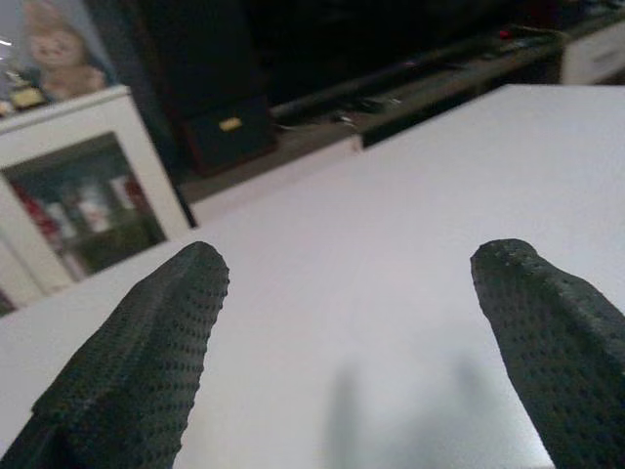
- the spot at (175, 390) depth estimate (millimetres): 72
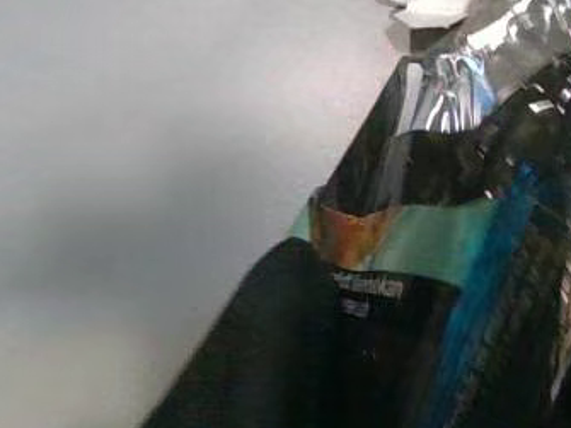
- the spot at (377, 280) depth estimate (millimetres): 85
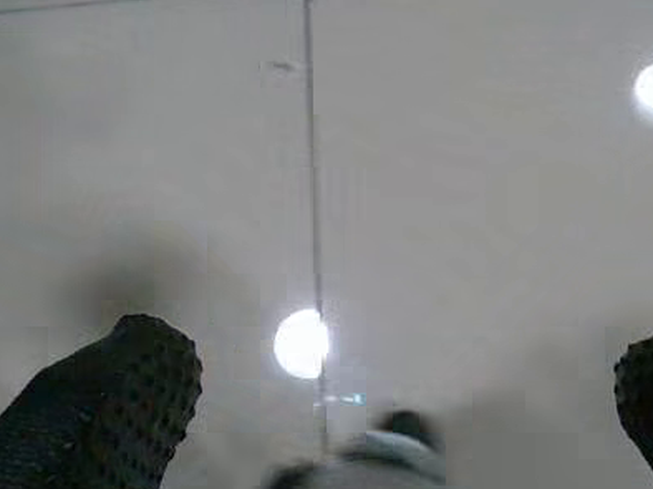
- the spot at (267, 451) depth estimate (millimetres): 594
